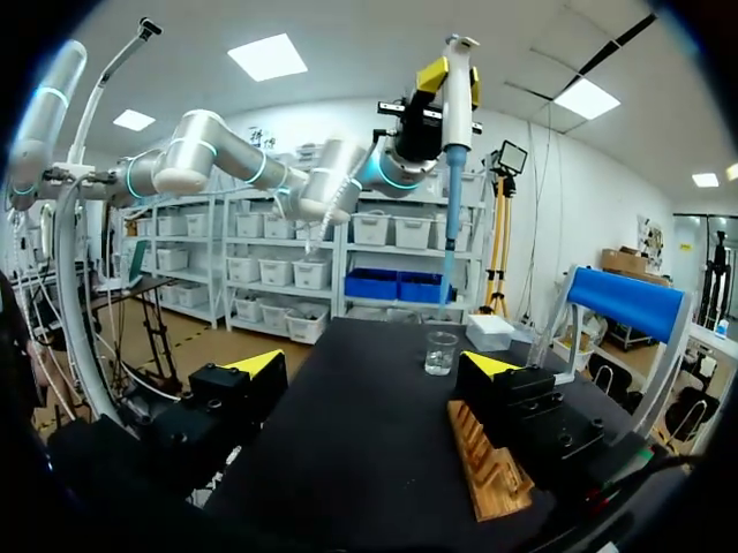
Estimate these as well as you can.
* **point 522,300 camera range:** 236.7 centimeters
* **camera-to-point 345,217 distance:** 43.3 centimeters
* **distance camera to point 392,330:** 73.6 centimeters
